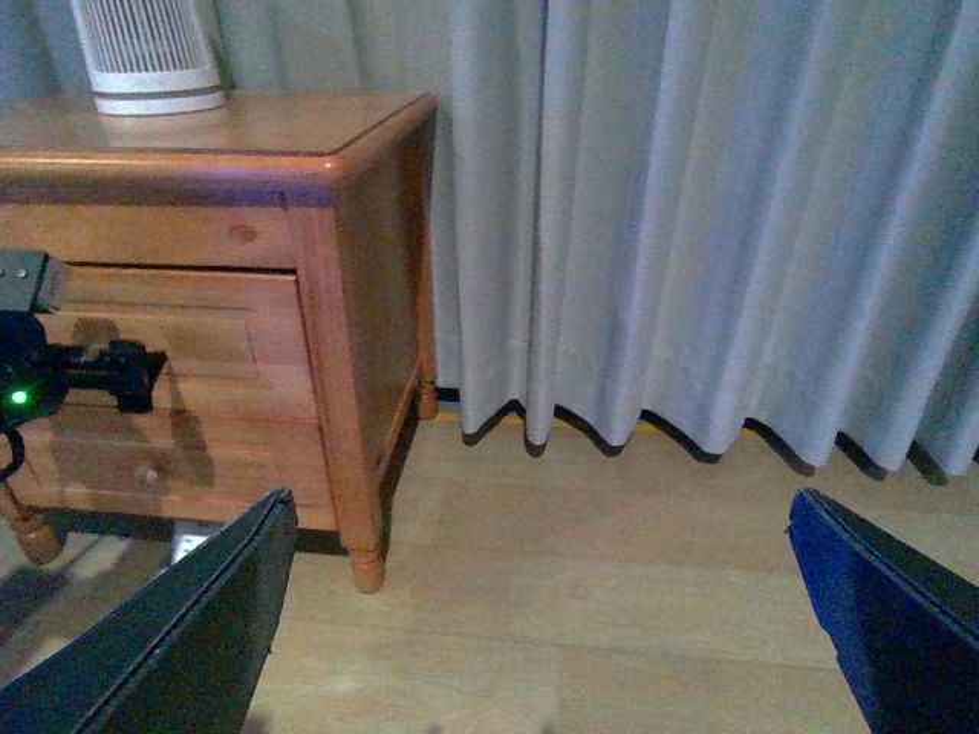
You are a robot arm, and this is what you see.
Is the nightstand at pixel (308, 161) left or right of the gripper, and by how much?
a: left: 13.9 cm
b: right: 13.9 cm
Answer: a
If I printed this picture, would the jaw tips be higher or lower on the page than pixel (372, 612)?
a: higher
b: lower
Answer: a
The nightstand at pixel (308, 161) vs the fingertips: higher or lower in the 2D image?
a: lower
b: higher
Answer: b
